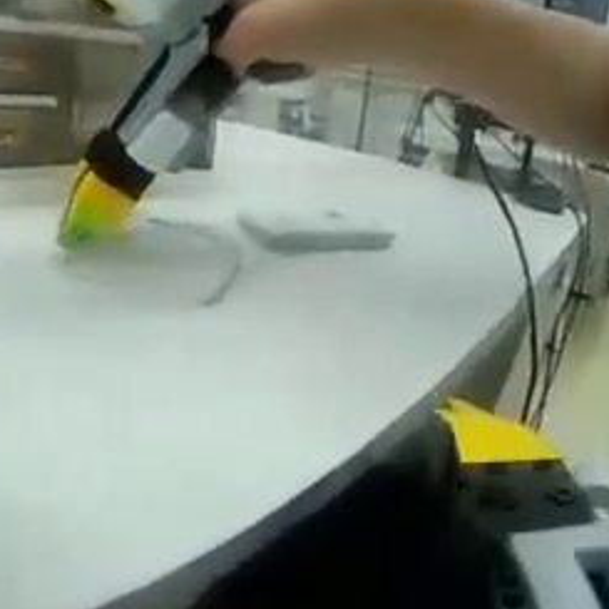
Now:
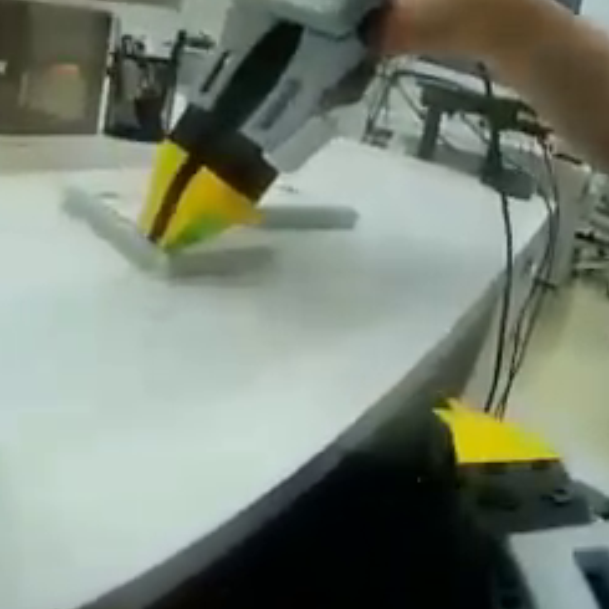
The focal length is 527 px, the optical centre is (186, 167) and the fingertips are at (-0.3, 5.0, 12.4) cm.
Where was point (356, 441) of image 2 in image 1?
[381, 452]
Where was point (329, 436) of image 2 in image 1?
[354, 447]
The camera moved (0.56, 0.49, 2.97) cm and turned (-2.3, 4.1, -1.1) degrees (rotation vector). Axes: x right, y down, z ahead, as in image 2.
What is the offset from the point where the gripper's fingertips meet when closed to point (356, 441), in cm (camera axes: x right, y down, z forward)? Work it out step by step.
Match in image 1: (381, 452)
Lens distortion: too large to triangulate
Estimated depth: about 16.2 cm
Right of the camera: about 6.0 cm
Down from the camera: about 9.7 cm
From the fingertips = (right, down, depth) - fingertips = (6.0, 9.7, 16.2) - (-0.3, 5.0, 12.4) = (6.3, 4.7, 3.8) cm
Would the fingertips close on that exact spot? no
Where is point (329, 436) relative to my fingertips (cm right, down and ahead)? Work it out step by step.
Match in image 1: (354, 447)
Lens distortion: too large to triangulate
Estimated depth: about 15.0 cm
Right of the camera: about 4.6 cm
Down from the camera: about 8.7 cm
From the fingertips = (right, down, depth) - fingertips = (4.6, 8.7, 15.0) - (-0.3, 5.0, 12.4) = (4.9, 3.7, 2.6) cm
Would the fingertips close on that exact spot? no
